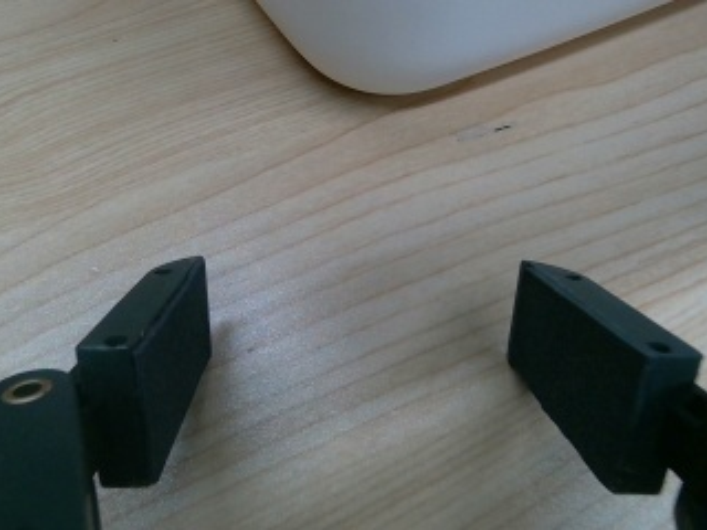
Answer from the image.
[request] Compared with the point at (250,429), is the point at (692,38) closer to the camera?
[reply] no
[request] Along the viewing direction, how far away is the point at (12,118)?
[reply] about 13.2 cm
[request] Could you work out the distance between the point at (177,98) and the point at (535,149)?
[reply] about 10.6 cm
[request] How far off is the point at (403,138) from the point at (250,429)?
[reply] about 8.9 cm
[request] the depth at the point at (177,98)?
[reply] about 14.0 cm
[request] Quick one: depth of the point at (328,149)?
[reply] about 13.5 cm
